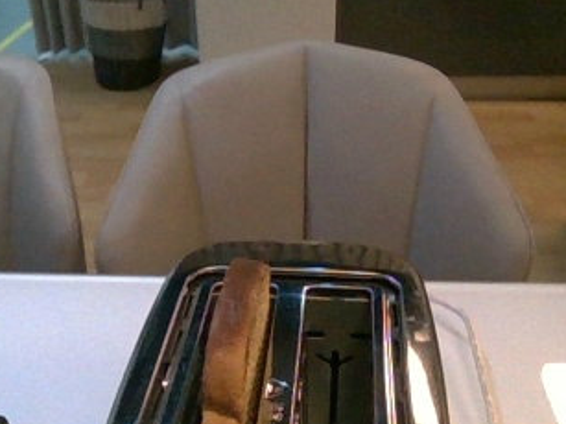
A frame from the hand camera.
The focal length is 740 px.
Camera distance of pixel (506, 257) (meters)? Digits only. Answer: 0.817
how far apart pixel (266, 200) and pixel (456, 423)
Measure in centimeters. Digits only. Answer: 41.7
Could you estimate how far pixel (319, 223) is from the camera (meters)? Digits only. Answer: 0.930
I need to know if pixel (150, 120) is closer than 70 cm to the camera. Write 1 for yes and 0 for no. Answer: 0
